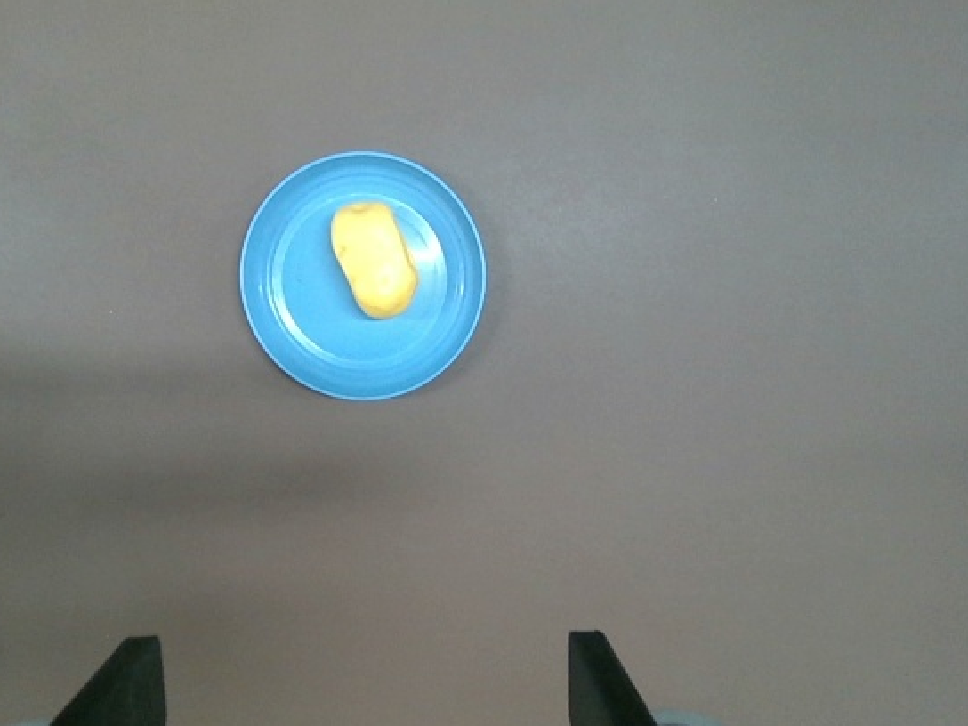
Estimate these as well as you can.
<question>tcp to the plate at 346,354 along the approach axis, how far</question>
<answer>16.5 inches or so.</answer>
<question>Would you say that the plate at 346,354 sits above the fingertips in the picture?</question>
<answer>Yes.</answer>
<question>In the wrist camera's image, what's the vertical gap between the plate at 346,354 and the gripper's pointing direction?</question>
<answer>1.7 inches up.</answer>
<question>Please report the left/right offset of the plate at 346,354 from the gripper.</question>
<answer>Approximately 1.6 inches left.</answer>
